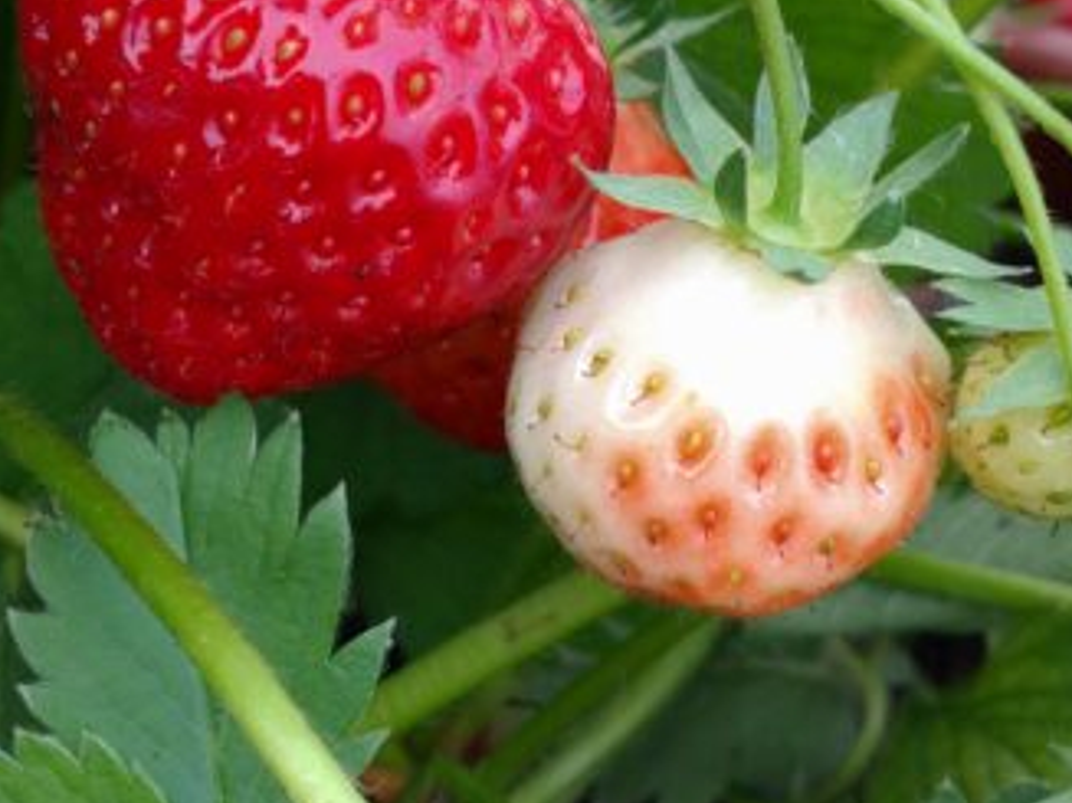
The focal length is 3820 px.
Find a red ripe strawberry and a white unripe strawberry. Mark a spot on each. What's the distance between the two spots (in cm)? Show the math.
Red ripe strawberry: pixel (303, 103), depth: about 25.8 cm
White unripe strawberry: pixel (726, 417), depth: about 25.1 cm
Gap in the image plane: about 3.5 cm
Depth gap = 25.8 - 25.1 = 0.7 cm
Total distance = sqrt(gap in the image plane^2 + depth gap^2) = sqrt(3.5^2 + 0.7^2) = 3.6 cm
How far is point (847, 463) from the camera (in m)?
0.253
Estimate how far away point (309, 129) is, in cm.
25.9
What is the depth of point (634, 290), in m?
0.255
